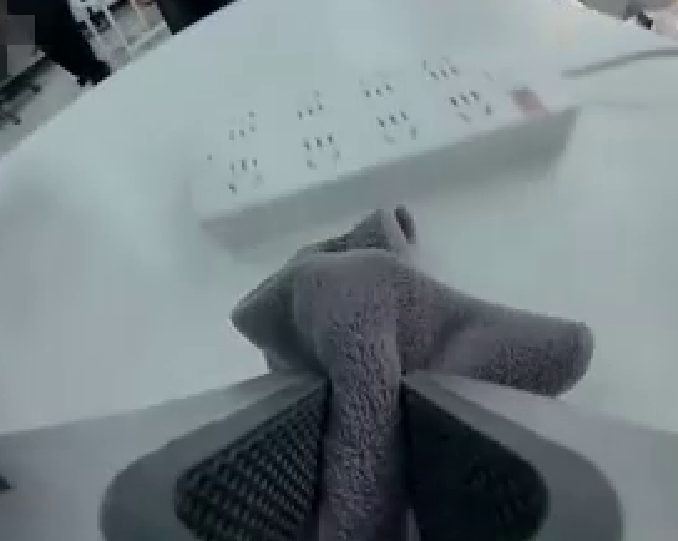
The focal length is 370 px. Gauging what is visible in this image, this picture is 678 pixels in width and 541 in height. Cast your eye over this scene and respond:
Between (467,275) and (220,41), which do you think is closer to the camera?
(467,275)

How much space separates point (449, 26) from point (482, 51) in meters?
0.051

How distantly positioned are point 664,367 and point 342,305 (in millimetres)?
152

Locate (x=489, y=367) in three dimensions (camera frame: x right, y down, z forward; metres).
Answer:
(0.047, 0.032, 0.115)

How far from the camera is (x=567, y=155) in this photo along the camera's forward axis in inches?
7.71

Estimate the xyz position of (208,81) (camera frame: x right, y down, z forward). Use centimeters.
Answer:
(-12.6, -17.2, 31.5)

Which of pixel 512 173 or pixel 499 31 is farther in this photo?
pixel 499 31

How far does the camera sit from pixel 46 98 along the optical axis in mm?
2143

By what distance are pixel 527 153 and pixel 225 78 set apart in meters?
0.268

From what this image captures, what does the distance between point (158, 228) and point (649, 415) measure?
289mm

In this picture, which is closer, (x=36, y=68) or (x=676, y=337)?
(x=676, y=337)

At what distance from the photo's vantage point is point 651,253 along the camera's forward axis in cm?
16.0

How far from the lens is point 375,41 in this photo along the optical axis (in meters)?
0.290

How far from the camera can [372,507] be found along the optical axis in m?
0.097

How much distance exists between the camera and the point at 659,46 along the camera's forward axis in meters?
0.214

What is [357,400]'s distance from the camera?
10.0 cm

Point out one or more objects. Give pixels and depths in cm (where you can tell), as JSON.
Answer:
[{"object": "power strip", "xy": [380, 130]}, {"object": "cloth", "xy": [415, 332], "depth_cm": 11.0}]

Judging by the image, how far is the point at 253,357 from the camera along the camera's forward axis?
7.41 inches
